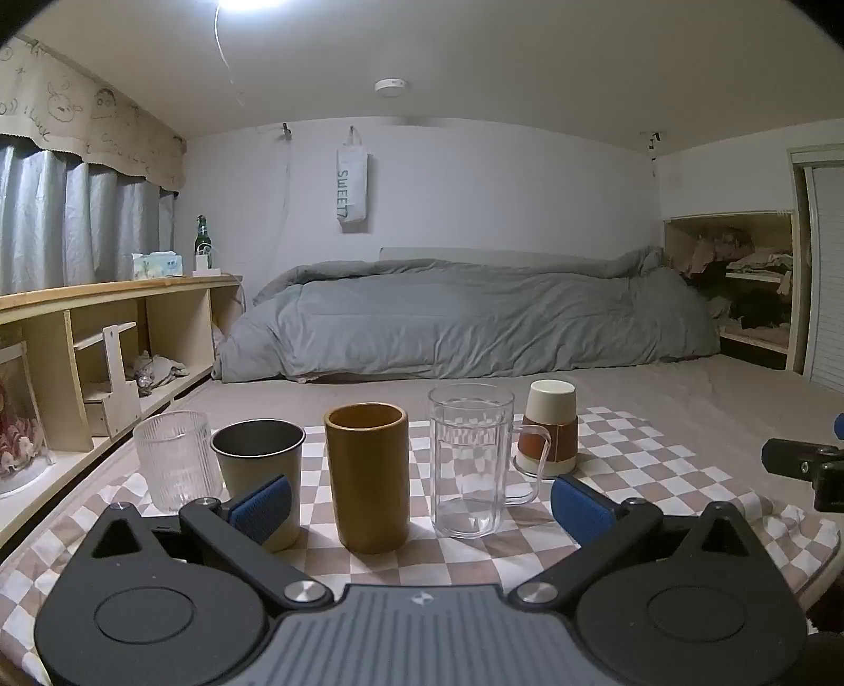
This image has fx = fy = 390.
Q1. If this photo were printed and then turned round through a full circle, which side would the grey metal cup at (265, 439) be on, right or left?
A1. Left.

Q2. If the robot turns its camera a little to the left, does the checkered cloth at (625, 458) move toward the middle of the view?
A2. No.

